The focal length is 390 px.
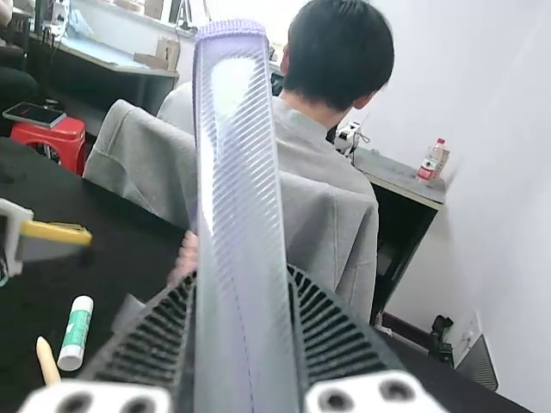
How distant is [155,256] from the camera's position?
1.757ft

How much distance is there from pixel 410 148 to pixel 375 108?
0.27 meters

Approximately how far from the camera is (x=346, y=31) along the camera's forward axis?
636 mm

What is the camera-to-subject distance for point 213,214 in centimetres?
11.9

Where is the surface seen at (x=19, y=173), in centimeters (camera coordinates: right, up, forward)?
(-40.4, 4.5, 62.9)

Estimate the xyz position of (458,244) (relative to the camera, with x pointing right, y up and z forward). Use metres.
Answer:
(0.888, -0.205, 1.856)

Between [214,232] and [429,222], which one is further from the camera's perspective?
[429,222]

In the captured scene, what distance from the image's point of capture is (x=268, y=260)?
4.57 inches

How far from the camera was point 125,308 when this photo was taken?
43.5 cm

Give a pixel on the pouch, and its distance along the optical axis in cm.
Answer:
[233, 198], 12.1 cm

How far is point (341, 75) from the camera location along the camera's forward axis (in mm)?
655

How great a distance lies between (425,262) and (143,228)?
1646mm

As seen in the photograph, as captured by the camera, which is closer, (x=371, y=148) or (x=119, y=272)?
(x=119, y=272)

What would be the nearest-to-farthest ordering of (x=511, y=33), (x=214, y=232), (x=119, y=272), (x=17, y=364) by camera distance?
(x=214, y=232), (x=17, y=364), (x=119, y=272), (x=511, y=33)

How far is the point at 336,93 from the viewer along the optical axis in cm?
67.4

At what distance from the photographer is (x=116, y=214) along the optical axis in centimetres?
60.3

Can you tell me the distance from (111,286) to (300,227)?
0.29 m

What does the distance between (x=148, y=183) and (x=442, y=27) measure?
1765 millimetres
